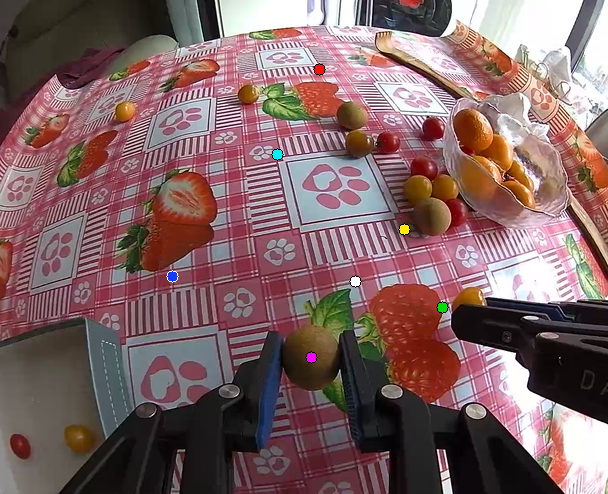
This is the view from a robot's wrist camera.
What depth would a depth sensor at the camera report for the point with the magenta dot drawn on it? 101 millimeters.
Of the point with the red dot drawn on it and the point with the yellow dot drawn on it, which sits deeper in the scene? The point with the red dot drawn on it.
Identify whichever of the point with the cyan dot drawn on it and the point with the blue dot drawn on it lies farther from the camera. The point with the cyan dot drawn on it.
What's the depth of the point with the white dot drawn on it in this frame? 164 millimeters.
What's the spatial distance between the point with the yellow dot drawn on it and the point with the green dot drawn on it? 59 millimeters.
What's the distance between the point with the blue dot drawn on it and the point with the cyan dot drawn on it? 124 millimeters.
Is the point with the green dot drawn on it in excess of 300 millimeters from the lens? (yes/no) No.
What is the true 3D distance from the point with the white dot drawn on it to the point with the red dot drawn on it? 274 millimeters.
